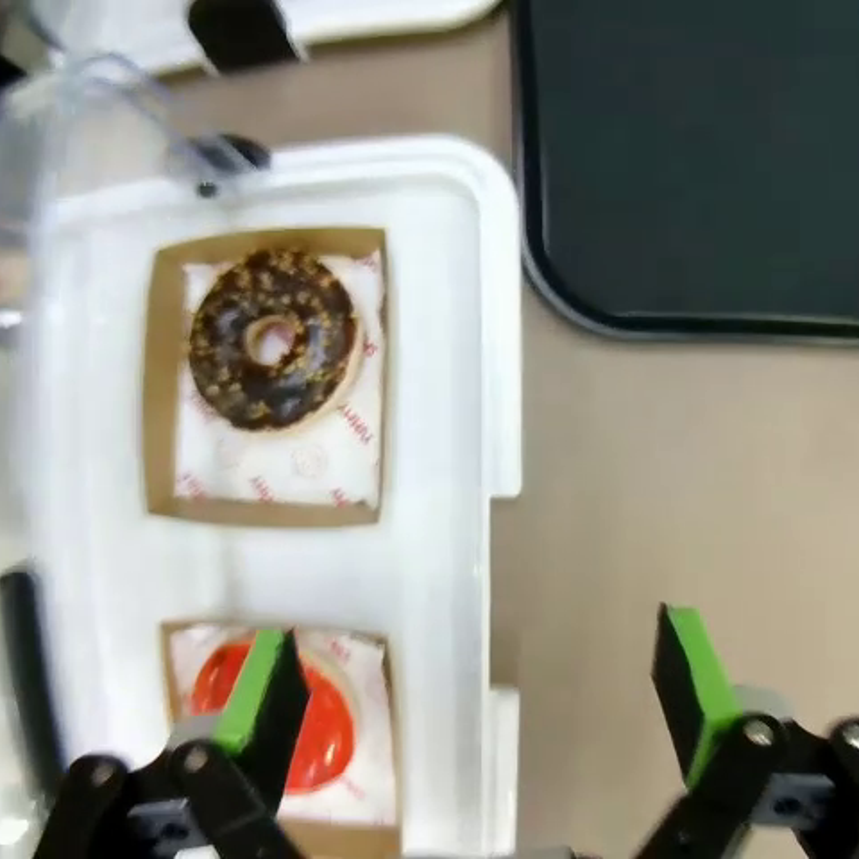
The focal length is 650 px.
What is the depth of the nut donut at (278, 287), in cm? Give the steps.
Physical size ≈ 9.0 cm
Opposite edges: (209, 404), (335, 277)
Size in the image = √((335 - 209)² + (404 - 277)²) = 179 px
Depth = focal length · physical size / size in the image = 650 · 9.0 / 179 = 32.7 cm
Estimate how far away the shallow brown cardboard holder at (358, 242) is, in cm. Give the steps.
Physical size ≈ 15.2 cm
Opposite edges: (262, 525), (271, 230)
Size in the image = √((271 - 262)² + (525 - 230)²) = 295 px
Depth = focal length · physical size / size in the image = 650 · 15.2 / 295 = 33.5 cm
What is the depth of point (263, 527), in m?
0.318
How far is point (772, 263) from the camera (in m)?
0.309
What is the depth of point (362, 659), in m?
0.332
